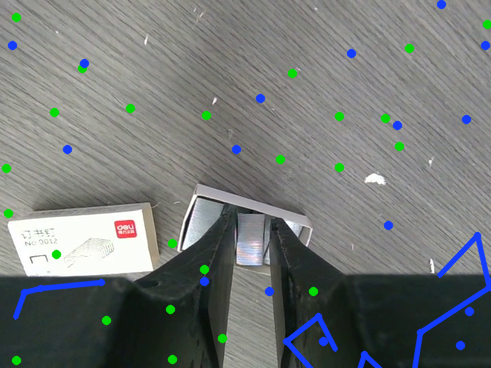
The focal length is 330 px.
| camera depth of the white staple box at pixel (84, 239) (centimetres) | 14 |
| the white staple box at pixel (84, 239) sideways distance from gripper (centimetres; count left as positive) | +7 |
